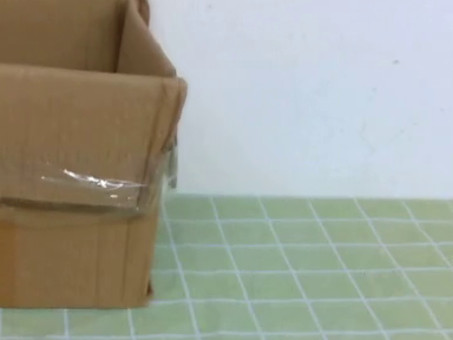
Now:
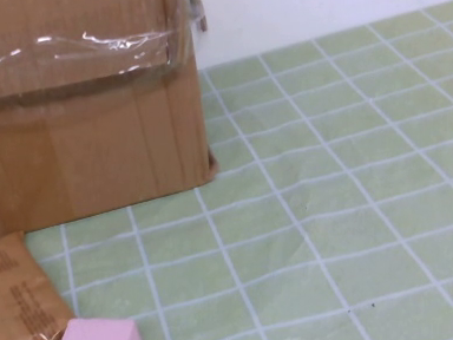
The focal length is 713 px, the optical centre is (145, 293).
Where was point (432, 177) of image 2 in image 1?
out of view
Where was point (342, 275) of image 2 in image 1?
out of view
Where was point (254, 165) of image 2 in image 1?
[184, 303]
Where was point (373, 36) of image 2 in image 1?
[310, 211]
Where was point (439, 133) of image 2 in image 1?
[342, 322]
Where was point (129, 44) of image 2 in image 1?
[107, 184]
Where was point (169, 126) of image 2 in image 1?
[121, 255]
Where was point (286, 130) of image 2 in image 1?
[218, 277]
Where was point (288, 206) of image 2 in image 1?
out of view
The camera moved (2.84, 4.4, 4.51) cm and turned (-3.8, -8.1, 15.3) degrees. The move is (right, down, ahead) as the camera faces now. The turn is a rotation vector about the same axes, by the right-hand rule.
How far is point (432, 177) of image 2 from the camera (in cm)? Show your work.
Same point in image 1: out of view, so can't triangulate
Depth ≈ 46.5 cm
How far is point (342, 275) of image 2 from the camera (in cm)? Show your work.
Same point in image 1: out of view, so can't triangulate
Depth ≈ 41.5 cm
